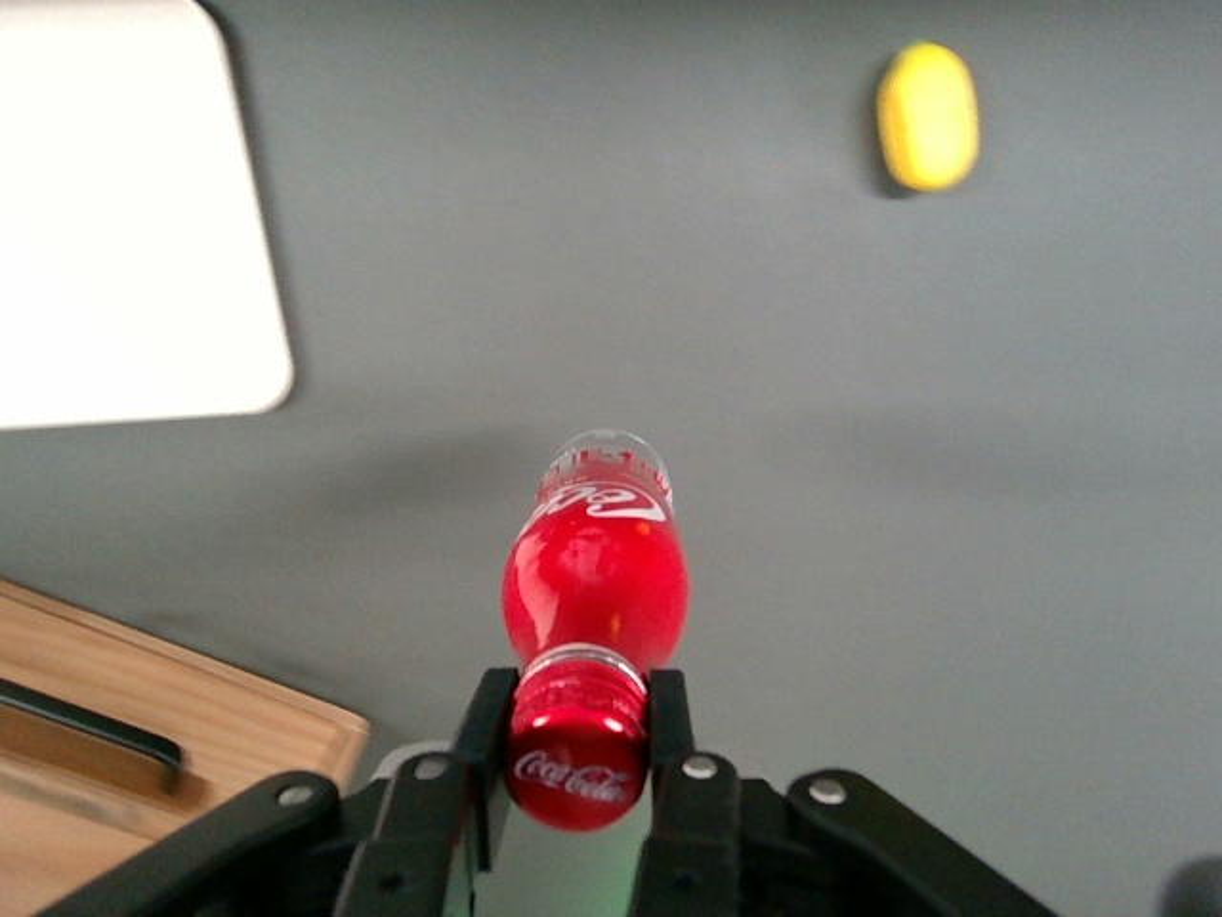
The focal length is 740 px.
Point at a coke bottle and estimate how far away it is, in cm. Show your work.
Pixel: (596, 574)
Opposite edges: (508, 630), (680, 630)
Size in pixels = 680 − 508 = 172 px
Actual size ≈ 4.0 cm
Depth = focal length × actual size / size in pixels = 740 × 4.0 / 172 = 17.2 cm
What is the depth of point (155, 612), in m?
0.576
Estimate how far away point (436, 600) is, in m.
0.587
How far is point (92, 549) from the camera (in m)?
0.555
